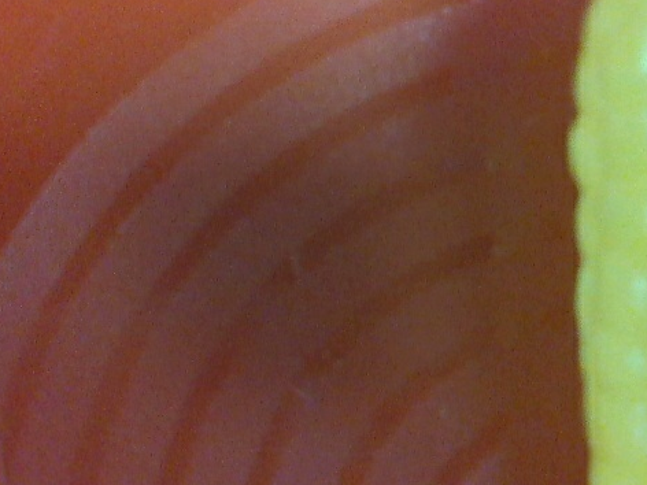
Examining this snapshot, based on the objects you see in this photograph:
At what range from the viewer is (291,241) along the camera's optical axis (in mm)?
70

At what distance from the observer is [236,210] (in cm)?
7.0

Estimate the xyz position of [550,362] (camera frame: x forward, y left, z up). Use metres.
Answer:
(0.069, -0.019, -0.010)

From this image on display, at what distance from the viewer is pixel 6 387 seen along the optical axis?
2.81 inches

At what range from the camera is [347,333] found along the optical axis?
0.070 metres

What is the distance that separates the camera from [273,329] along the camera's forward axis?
70mm

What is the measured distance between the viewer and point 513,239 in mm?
69

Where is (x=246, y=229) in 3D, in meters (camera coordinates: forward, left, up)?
(0.070, 0.007, 0.001)

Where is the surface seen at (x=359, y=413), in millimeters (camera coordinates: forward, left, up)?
(70, -3, -14)

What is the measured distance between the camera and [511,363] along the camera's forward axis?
70 mm

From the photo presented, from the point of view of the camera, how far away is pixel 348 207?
7.0 centimetres

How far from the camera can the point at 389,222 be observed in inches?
2.75

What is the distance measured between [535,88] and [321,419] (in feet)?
0.108

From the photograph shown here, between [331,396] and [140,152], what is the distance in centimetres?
2.6

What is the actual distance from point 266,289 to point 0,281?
0.073ft

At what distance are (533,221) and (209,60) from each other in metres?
0.030

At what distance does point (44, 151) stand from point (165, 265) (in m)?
0.014

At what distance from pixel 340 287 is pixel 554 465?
0.076ft
